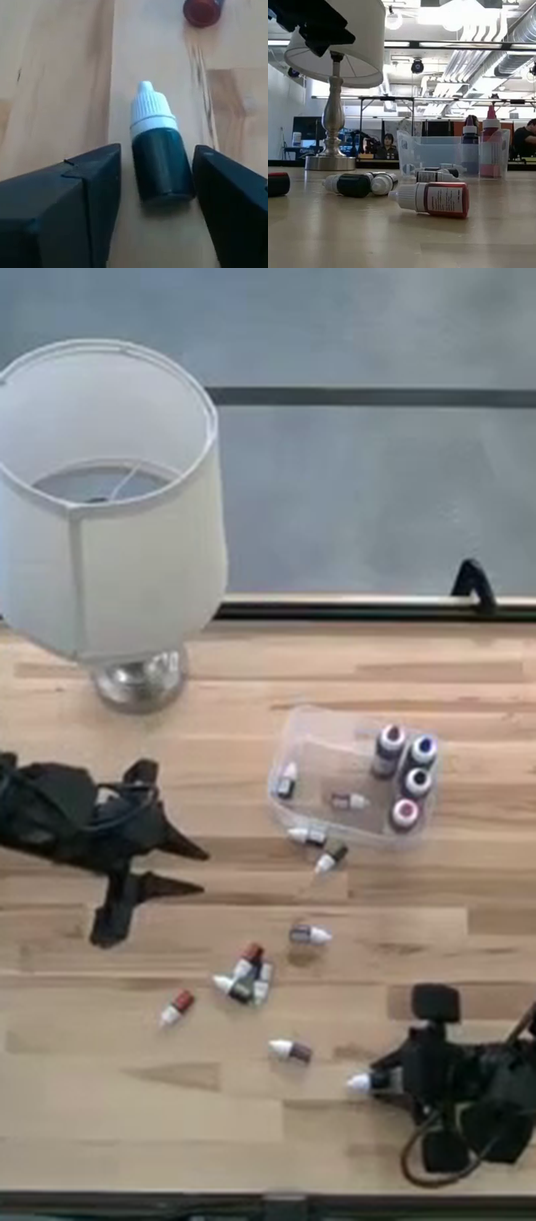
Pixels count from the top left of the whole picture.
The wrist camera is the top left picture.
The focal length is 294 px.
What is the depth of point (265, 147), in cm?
10.5
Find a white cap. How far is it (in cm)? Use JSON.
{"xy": [152, 110], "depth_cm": 10.2}
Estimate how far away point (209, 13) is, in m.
0.13
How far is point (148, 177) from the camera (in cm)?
9.1
